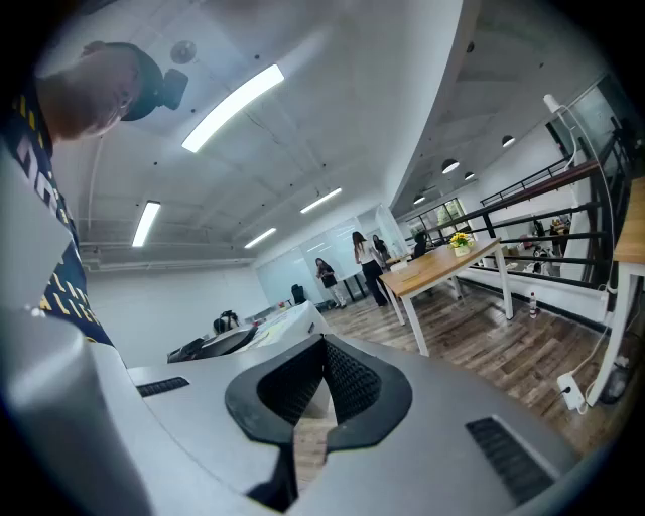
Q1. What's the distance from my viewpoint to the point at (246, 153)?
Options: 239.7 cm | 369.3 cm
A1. 239.7 cm

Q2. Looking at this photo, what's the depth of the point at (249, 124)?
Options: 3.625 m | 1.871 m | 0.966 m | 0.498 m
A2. 1.871 m

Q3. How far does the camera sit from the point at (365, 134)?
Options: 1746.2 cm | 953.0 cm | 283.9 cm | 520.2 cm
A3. 283.9 cm

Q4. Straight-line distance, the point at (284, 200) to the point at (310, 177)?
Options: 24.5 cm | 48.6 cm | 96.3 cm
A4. 96.3 cm

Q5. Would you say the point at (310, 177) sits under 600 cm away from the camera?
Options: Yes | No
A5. Yes

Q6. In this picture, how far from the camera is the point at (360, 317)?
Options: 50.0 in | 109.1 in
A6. 109.1 in

